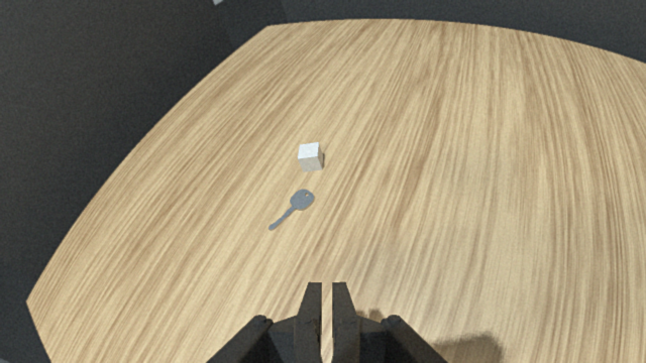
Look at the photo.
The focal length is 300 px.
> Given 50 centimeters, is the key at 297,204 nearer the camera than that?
Yes
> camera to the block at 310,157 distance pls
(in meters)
0.295 meters
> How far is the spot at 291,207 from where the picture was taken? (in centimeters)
28.2 centimeters
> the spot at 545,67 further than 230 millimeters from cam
Yes
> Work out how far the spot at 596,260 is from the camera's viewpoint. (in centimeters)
16.9 centimeters
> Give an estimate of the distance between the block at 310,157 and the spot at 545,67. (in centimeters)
37.7 centimeters
